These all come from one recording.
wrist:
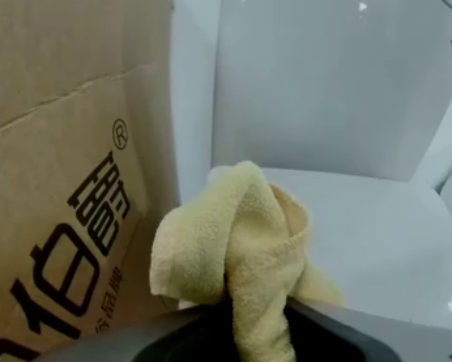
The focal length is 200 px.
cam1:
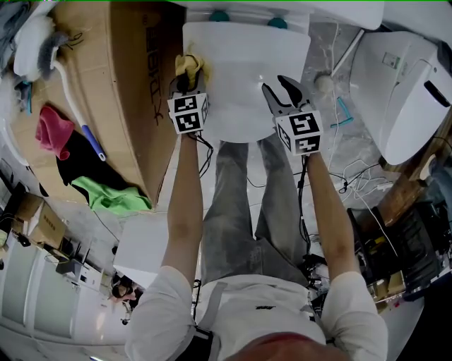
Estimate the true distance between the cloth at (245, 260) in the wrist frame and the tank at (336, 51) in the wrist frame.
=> roughly 230 mm
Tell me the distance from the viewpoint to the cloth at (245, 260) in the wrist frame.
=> roughly 83 mm
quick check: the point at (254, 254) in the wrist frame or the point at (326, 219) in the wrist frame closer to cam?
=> the point at (254, 254) in the wrist frame
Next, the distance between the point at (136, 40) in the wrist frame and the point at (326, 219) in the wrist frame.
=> roughly 290 mm
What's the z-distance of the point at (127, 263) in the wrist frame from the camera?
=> roughly 219 mm
